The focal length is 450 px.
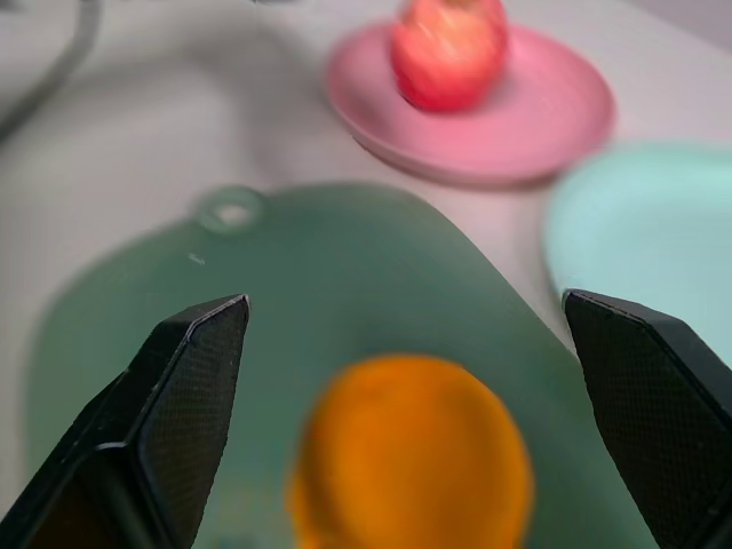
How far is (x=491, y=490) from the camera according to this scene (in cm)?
11.2

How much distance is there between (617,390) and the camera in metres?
0.08

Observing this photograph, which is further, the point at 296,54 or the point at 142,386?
the point at 296,54

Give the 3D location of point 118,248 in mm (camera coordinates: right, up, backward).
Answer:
(-121, 12, -224)

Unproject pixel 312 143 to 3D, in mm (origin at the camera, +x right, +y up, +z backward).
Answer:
(-30, 81, -284)

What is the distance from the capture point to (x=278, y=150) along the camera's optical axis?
279 millimetres

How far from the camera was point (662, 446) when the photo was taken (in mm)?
68

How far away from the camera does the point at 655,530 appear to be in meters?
0.07

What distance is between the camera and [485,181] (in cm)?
26.5

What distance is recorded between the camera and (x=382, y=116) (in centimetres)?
30.0

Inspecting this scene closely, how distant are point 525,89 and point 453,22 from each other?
0.291ft

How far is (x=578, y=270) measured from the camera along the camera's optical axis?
22.7 cm

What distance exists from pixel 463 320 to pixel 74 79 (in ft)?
1.03

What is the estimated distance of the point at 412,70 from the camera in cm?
28.1

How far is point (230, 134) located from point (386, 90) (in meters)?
0.11

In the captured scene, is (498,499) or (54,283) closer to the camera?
(498,499)

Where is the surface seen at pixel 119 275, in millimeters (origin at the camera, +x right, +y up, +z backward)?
(-115, -1, -215)

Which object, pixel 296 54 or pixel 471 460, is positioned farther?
pixel 296 54

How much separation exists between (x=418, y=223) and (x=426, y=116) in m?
0.10

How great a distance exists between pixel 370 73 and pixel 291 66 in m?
0.06

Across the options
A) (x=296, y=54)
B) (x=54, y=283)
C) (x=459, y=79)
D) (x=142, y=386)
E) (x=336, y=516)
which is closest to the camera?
(x=142, y=386)

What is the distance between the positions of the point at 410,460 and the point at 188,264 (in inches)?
5.97

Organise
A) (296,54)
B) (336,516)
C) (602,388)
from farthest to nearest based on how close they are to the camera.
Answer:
(296,54) > (336,516) > (602,388)
